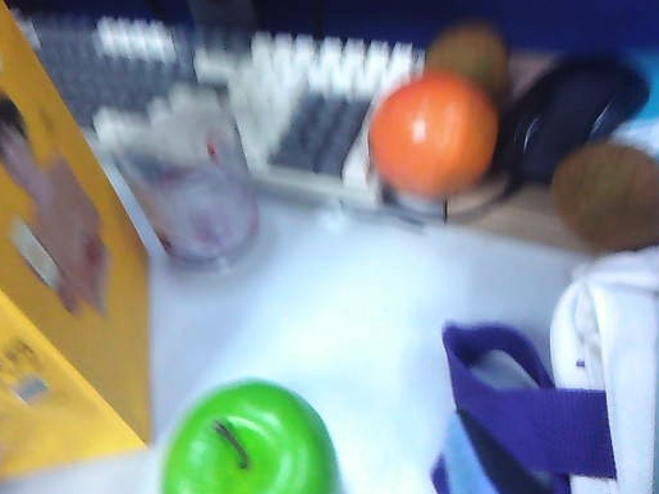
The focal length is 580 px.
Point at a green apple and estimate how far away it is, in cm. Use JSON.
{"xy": [255, 443], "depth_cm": 24.9}
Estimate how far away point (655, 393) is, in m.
0.227
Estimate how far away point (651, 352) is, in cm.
23.7
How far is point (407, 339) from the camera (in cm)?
34.4
